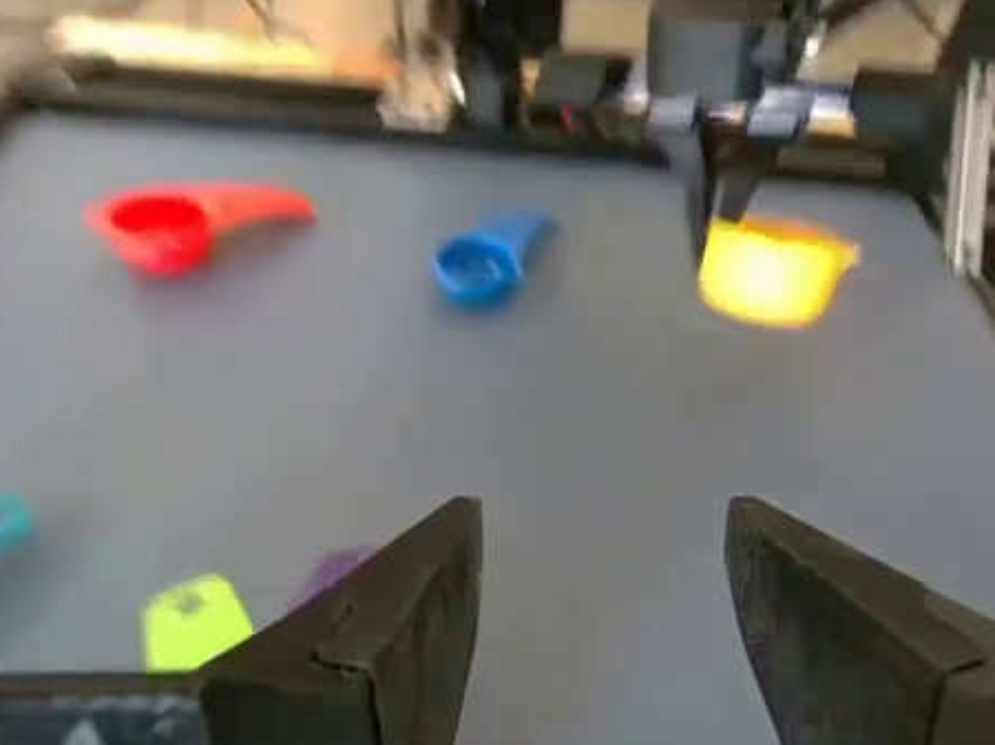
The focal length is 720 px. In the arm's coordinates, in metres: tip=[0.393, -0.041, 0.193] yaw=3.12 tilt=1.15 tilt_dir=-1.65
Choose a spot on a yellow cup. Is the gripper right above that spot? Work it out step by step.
Yellow cup: at (774, 273)
Going straight down, the gripper lands: below the picture
Offset right in the picture ≈ 0.105 m
Offset up in the picture ≈ 0.206 m
Picture right, in the arm's axes = (cos(yaw), sin(yaw)) = (cos(3.12), sin(3.12)) = (-1.000, 0.022)
Picture up, in the arm's axes = (-sin(yaw), cos(yaw)) = (-0.022, -1.000)
Move = offset right · picture right + offset up · picture up = 0.105 · (-1.000, 0.022) + 0.206 · (-0.022, -1.000) = (-0.110, -0.204) m
Goal = tip + move = (0.393, -0.041) + (-0.110, -0.204) = (0.283, -0.245) m
Length of the move = √((-0.110)² + (-0.204)²) = 0.232 m
Lined up (within 0.02 m)? 0.232 ≥ 0.02, so no
